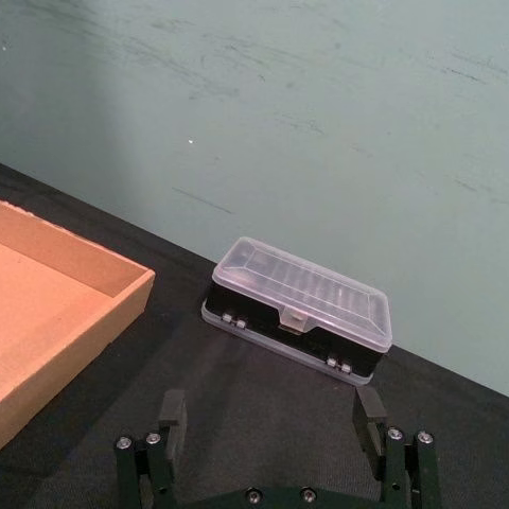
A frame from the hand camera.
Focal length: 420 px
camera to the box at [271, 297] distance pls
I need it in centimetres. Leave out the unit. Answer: 33.7
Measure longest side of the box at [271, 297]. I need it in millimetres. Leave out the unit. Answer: 152
